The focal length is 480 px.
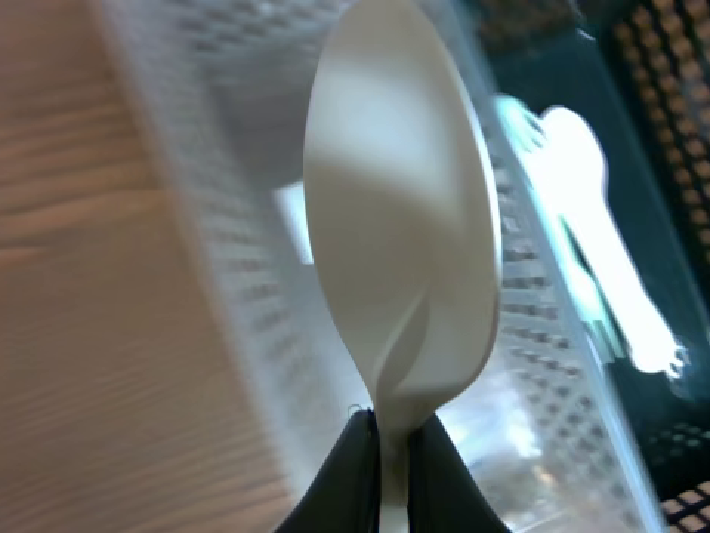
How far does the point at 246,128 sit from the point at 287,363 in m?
0.131

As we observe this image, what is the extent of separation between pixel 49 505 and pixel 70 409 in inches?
2.02

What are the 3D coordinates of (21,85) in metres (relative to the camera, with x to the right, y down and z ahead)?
(-0.176, -0.096, 0.266)

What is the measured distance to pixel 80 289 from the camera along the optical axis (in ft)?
0.869

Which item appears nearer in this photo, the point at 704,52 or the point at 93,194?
the point at 704,52

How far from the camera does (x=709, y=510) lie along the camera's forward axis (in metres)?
0.247

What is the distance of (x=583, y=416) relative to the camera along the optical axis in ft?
0.873

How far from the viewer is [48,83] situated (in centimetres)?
26.6

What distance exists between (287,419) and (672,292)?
0.232 m

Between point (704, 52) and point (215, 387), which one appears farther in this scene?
point (215, 387)

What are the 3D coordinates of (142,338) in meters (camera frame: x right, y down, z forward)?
(-0.113, 0.038, 0.265)

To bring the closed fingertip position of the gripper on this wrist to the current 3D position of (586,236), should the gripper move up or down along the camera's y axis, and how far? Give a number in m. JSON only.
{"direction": "up", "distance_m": 0.051}

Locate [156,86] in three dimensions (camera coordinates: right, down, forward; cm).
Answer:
(-10.7, -9.7, 26.7)

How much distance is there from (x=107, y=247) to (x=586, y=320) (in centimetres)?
26.7

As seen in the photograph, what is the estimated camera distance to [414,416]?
0.087 m

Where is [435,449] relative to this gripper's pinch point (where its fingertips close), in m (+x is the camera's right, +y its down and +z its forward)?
(0.006, -0.006, -0.022)

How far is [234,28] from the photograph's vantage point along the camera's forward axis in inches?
10.59

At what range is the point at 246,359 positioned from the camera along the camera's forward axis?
0.266 meters

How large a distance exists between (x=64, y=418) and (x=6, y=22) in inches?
8.31

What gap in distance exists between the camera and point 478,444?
0.867ft

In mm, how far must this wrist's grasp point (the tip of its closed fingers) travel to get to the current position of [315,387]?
177

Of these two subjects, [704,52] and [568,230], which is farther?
[568,230]

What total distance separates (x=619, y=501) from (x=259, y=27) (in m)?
0.337

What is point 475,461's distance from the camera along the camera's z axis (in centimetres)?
26.4

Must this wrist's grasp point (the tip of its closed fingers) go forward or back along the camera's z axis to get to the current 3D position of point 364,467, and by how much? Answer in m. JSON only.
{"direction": "back", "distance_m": 0.025}
